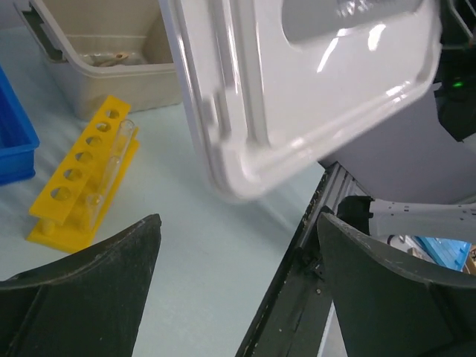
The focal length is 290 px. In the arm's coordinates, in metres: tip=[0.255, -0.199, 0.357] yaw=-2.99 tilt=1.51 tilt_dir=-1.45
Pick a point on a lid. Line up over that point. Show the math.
Lid: pixel (286, 79)
Going straight down, the gripper lands at: (114, 322)
Error right in the picture ≈ 0.024 m
Error up in the picture ≈ 0.097 m
Picture right, in the arm's axes = (cos(yaw), sin(yaw)) = (cos(-2.99), sin(-2.99)) = (-0.989, -0.151)
Picture up, in the arm's axes = (-sin(yaw), cos(yaw)) = (0.151, -0.989)
Move = error right × picture right + error up × picture up = 0.024 × (-0.989, -0.151) + 0.097 × (0.151, -0.989) = (-0.009, -0.100) m
New position = tip + move = (0.255, -0.199) + (-0.009, -0.100) = (0.246, -0.299) m
Length of the move = √((-0.009)² + (-0.100)²) = 0.100 m
Lined up before the move (within 0.02 m)? 0.100 ≥ 0.02, so no
